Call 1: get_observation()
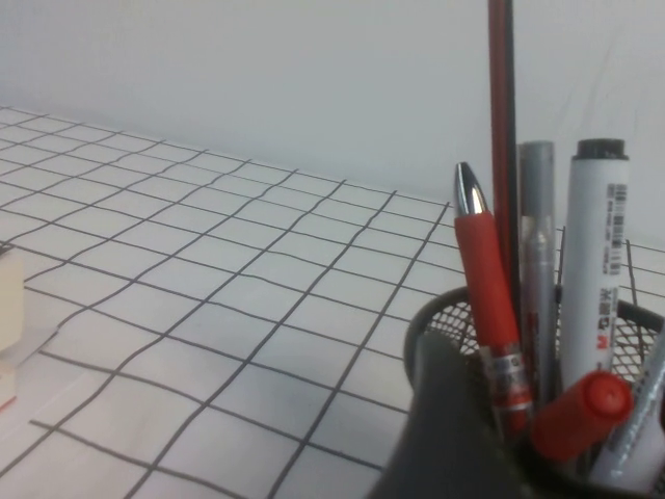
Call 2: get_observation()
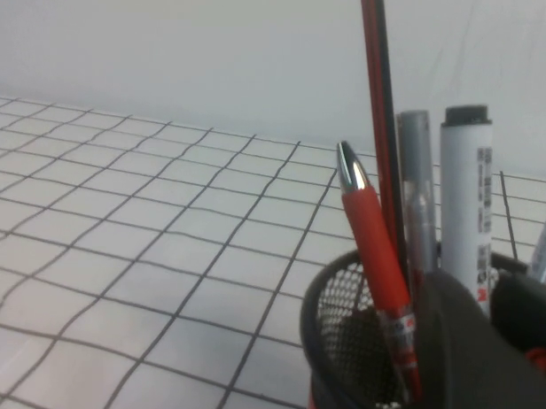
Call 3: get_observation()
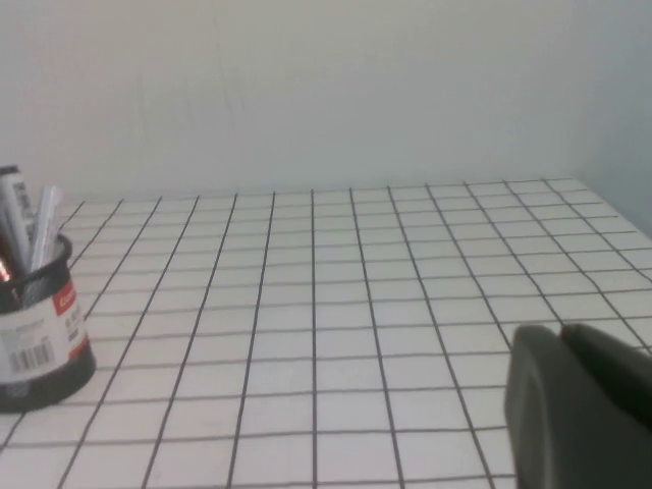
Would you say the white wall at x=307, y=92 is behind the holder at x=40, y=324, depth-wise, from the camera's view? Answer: yes
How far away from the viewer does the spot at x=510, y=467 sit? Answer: 34.6 cm
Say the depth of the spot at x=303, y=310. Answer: 51.3 cm
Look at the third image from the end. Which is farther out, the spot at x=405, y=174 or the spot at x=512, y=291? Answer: the spot at x=405, y=174
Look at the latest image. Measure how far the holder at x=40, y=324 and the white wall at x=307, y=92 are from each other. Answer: 43.4 cm
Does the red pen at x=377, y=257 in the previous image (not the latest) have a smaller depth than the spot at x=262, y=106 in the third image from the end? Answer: yes
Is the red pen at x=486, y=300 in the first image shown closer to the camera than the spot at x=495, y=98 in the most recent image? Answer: yes
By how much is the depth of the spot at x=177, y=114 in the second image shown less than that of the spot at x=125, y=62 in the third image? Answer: 11.1 cm
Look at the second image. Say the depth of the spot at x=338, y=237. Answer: 39.2 cm
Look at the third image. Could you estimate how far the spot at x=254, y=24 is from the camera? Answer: 68.9 cm
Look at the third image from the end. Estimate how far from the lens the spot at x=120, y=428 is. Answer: 27.2 cm
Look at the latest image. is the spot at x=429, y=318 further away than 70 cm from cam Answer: no
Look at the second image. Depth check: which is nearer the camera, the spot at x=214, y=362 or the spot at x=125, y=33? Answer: the spot at x=214, y=362
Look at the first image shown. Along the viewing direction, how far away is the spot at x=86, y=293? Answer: 37.3 cm
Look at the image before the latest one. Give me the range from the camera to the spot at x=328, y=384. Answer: 13.3 cm
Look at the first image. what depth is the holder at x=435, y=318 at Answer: 18.8 cm
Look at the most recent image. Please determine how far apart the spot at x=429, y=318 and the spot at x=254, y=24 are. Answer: 39.9 cm
